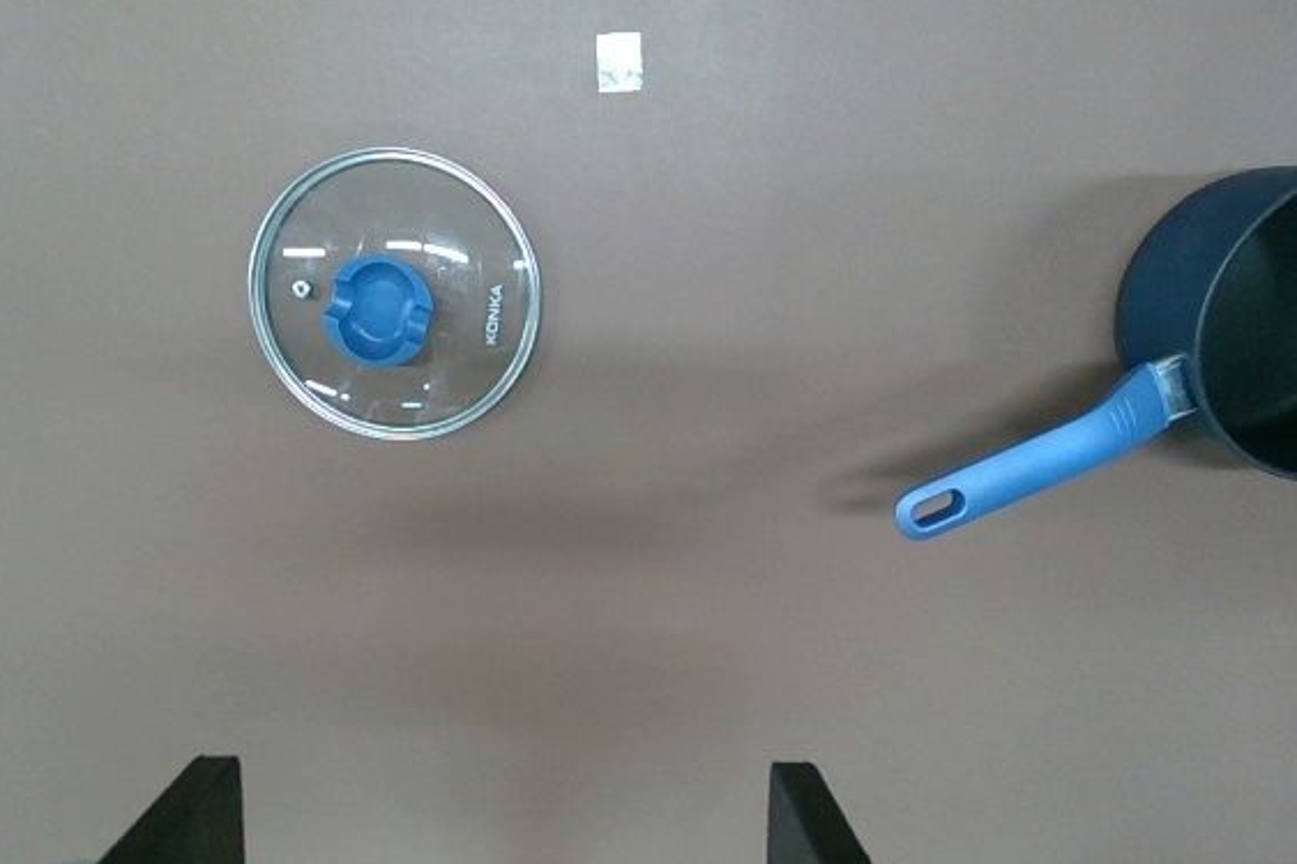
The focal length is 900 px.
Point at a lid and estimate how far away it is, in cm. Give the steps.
Position in the image: (392, 293)
Edge pixels: (249, 293), (537, 293)
Span in pixels = 537 − 249 = 288 px
Real span ≈ 16.8 cm
Depth = focal length × real span ÷ span in pixels = 900 × 16.8 ÷ 288 = 52.5 cm
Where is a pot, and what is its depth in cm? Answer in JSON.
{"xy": [1233, 321], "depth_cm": 52.4}
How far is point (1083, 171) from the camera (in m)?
0.511
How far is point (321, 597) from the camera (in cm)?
58.4
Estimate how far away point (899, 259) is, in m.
0.525
